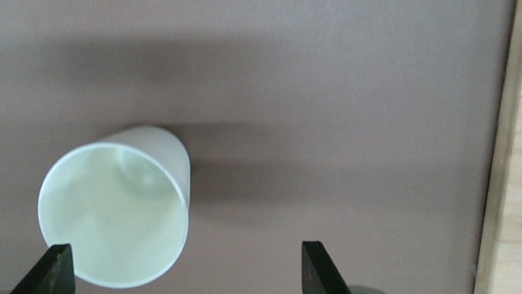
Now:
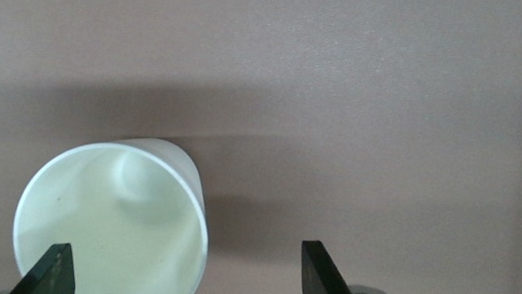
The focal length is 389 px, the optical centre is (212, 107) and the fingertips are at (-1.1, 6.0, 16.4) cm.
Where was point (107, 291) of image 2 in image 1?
[113, 252]
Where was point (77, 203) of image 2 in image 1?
[86, 184]
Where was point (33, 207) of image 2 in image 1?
[51, 192]
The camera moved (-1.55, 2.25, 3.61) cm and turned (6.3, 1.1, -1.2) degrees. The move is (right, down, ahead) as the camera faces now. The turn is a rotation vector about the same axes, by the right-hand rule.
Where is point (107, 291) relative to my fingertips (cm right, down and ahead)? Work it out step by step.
In image 1: (113, 252)
Lens distortion: small
With the camera's turn undone = (113, 252) rotated by (-6.3, -1.1, 1.2) degrees = (96, 302)
Shift in x = 96 - 107 = -11 px
Pixels from centre = 96 - 212 = -116 px
Depth = (focal length × move right - pixels from centre × move ahead) / shift = (389 × (-1.55) - (-116) × 3.61) / (-11) = (-602.95 - (-418.76)) / (-11) = -184.19 / (-11) = 16.7 cm
Right of the camera = (x - centre x) × depth / focal length = (107 - 212) × 16.7 / 389 = -4.5 cm
Down from the camera = (y - centre y) × depth / focal length = (291 - 107) × 16.7 / 389 = 7.9 cm
From the fingertips = (right, down, depth) - fingertips = (-4.5, 7.9, 16.7) - (-1.1, 6.0, 16.4) = (-3.4, 1.9, 0.3) cm
Is that point where the fingertips would close? no
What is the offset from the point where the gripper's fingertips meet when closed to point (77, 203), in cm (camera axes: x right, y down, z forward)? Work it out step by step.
In image 1: (86, 184)
Lens distortion: small
With the camera's turn undone = (86, 184) rotated by (-6.3, -1.1, 1.2) degrees = (72, 227)
Shift in y = 227 - 203 = 24 px
Pixels from centre = 227 - 107 = 120 px
Depth = (focal length × move down - pixels from centre × move ahead) / shift = (389 × 2.25 - 120 × 3.61) / 24 = (875.25 - 433.2) / 24 = 442.05 / 24 = 18.4 cm
Right of the camera = (x - centre x) × depth / focal length = (77 - 212) × 18.4 / 389 = -6.4 cm
Down from the camera = (y - centre y) × depth / focal length = (203 - 107) × 18.4 / 389 = 4.5 cm
From the fingertips = (right, down, depth) - fingertips = (-6.4, 4.5, 18.4) - (-1.1, 6.0, 16.4) = (-5.3, -1.5, 2.0) cm
Is that point where the fingertips would close? no
